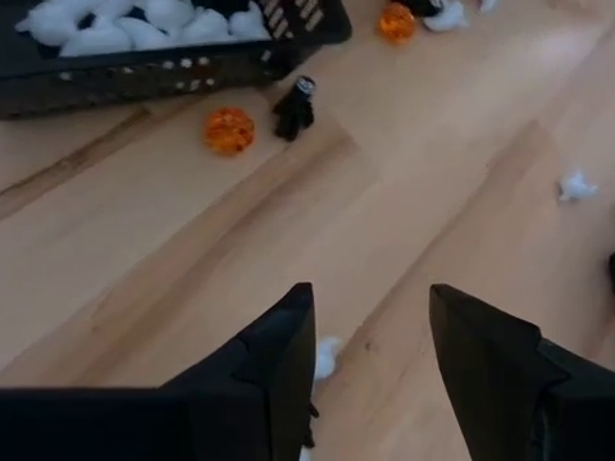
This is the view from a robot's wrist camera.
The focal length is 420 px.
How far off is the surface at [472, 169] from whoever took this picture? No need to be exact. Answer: about 26 centimetres
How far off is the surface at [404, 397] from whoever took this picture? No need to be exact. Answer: about 21 centimetres
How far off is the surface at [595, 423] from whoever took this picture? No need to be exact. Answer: about 5 centimetres
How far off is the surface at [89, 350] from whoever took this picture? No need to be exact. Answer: about 17 centimetres
